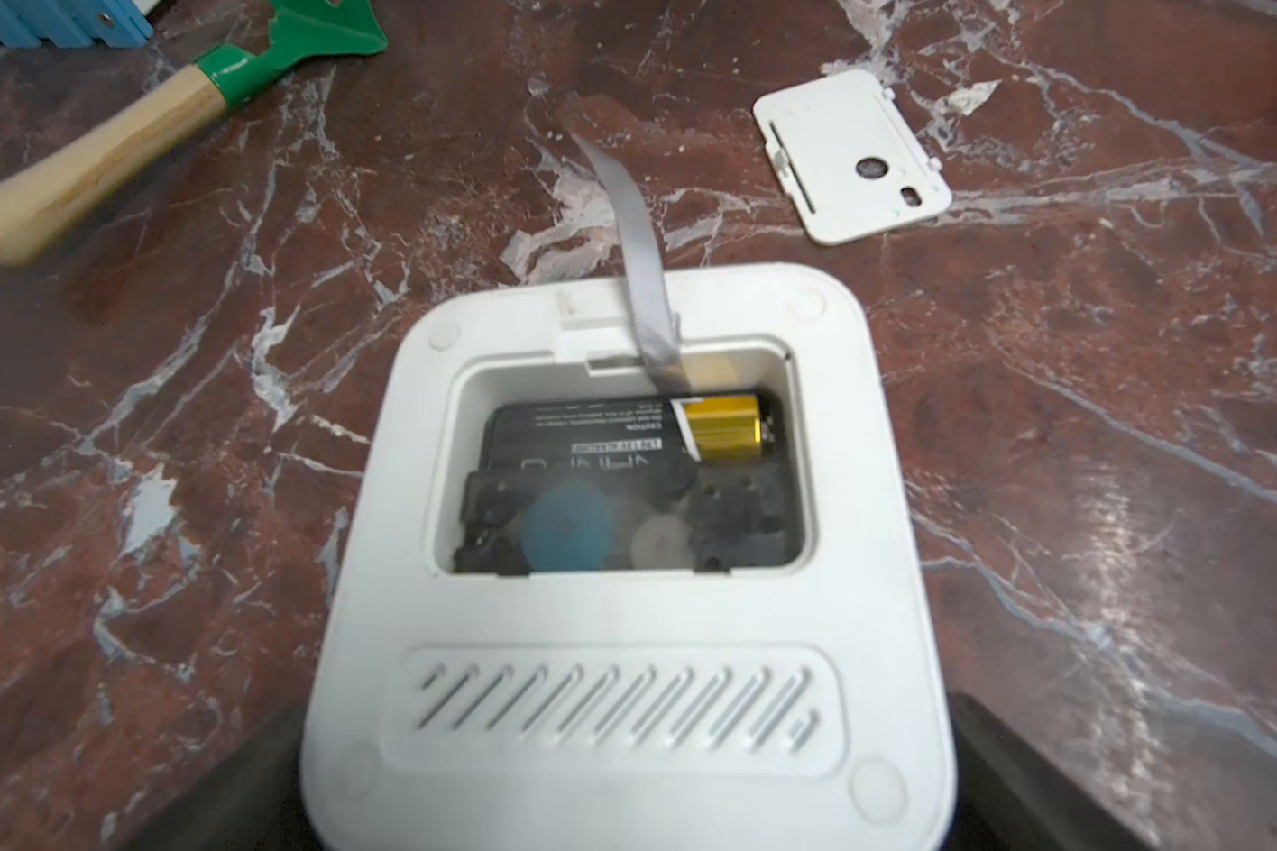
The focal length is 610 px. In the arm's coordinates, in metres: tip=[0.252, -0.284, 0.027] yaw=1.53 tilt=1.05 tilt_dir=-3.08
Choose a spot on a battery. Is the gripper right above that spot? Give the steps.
Battery: at (607, 438)
Going straight down, the gripper lands at: (627, 725)
Error right in the image ≈ -0.001 m
Error up in the image ≈ 0.041 m
Image right, in the arm's axes = (cos(yaw), sin(yaw)) = (cos(1.53), sin(1.53)) = (0.041, 0.999)
Image up, in the arm's axes = (-sin(yaw), cos(yaw)) = (-0.999, 0.041)
Move = error right × image right + error up × image up = -0.001 × (0.041, 0.999) + 0.041 × (-0.999, 0.041) = (-0.041, 0.001) m
Target = tip + move = (0.252, -0.284) + (-0.041, 0.001) = (0.211, -0.283) m
Length of the move = √((-0.041)² + 0.001²) = 0.041 m
Lined up (within 0.02 m)? 0.041 ≥ 0.02, so no
